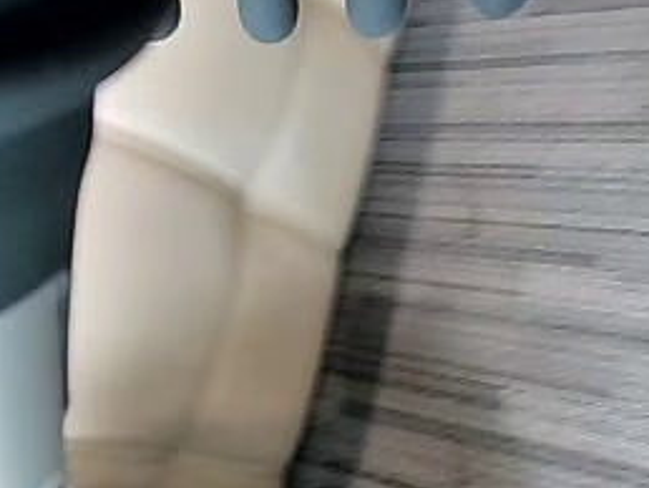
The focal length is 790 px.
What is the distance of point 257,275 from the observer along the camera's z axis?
58.1cm

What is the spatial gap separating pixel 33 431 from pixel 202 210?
1.440 feet

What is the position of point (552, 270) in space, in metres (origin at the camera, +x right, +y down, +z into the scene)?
(0.185, 0.020, 0.682)

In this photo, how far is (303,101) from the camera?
61.4cm

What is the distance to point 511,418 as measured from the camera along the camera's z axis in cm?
66.3

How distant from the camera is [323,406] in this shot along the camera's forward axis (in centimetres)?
73.4

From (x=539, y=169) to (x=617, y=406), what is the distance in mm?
201

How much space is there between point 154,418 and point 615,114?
0.457 m

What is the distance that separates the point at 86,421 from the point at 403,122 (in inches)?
17.86

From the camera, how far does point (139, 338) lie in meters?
0.473

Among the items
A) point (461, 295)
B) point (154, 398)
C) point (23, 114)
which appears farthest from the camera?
point (461, 295)

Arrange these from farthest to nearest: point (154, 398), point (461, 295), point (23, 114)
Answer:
point (461, 295), point (154, 398), point (23, 114)

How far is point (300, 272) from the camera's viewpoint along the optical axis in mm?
637

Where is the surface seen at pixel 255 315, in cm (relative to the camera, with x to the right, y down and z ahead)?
(-5.0, 5.3, 58.2)

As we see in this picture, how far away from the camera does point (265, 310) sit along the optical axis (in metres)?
0.593

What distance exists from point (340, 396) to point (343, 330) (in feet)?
0.193

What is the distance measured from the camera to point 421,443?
2.257 ft

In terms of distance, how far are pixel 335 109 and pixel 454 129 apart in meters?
0.143

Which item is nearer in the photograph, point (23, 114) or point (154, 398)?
point (23, 114)

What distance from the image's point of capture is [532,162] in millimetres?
713

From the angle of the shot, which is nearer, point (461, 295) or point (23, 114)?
point (23, 114)

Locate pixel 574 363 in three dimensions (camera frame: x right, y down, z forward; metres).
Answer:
(0.192, 0.091, 0.655)
